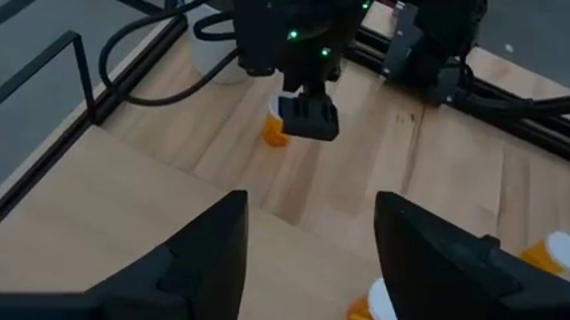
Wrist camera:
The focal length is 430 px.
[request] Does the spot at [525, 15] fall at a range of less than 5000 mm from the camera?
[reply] Yes.
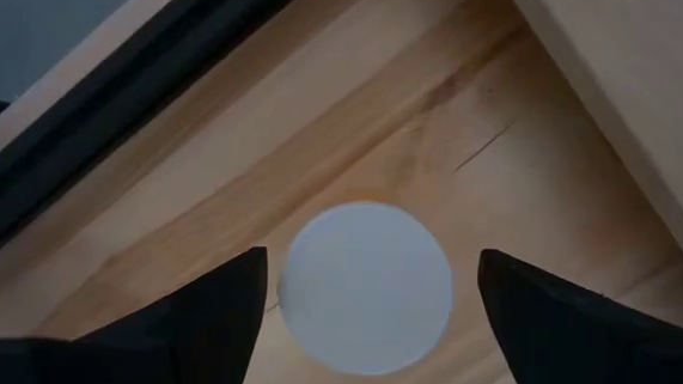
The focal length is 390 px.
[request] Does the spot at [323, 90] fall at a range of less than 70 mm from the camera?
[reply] No.
